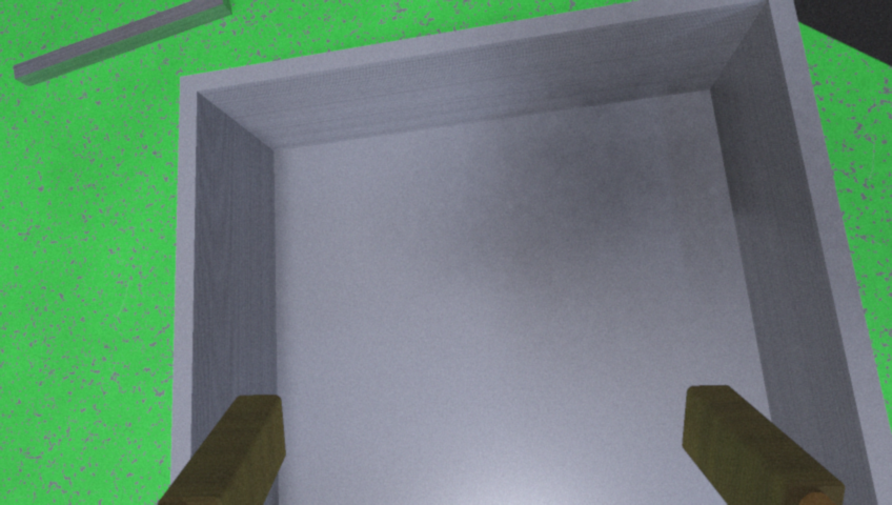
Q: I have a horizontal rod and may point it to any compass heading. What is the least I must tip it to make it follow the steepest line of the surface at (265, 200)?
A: 90°
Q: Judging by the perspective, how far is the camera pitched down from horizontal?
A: 76°
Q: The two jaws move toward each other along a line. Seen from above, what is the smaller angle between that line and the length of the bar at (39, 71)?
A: 14°
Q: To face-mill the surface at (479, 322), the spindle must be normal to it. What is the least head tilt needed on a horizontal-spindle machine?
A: 90°
